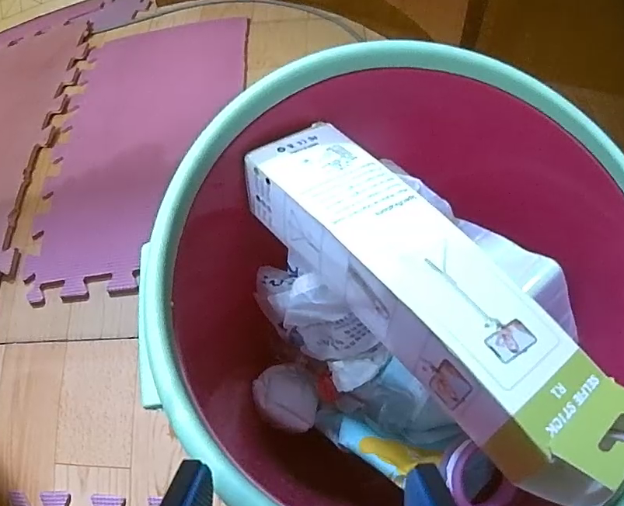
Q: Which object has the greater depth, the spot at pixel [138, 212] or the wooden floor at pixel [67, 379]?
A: spot at pixel [138, 212]
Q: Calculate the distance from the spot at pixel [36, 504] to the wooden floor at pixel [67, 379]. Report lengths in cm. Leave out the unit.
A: 13.1
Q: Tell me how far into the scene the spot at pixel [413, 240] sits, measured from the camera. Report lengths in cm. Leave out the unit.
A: 19.5
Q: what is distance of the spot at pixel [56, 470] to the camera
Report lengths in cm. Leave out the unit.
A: 36.9
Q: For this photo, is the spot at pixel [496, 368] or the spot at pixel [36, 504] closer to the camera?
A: spot at pixel [496, 368]
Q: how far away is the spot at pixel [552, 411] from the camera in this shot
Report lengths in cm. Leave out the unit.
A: 14.7
